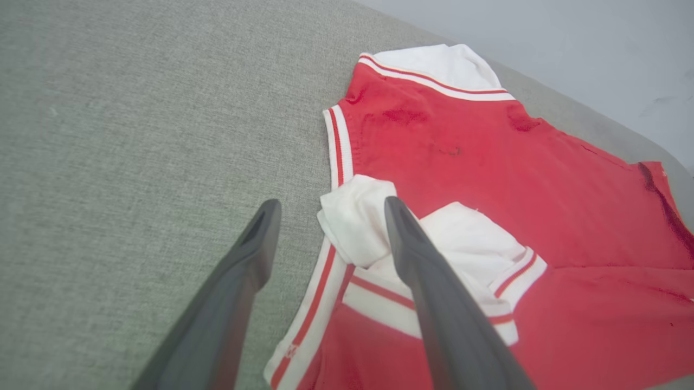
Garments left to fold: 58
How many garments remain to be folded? There are 58 garments left to fold.
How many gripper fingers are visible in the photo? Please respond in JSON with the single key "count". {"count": 2}
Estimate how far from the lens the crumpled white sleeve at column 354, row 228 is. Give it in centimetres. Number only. 14.5
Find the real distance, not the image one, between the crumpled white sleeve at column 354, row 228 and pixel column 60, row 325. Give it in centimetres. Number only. 13.3
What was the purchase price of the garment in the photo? The photo cannot show that.
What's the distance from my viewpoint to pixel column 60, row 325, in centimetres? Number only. 10.0
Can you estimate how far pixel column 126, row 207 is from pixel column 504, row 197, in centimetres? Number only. 24.7
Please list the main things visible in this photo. Garment, grey fabric surface, gripper fingers
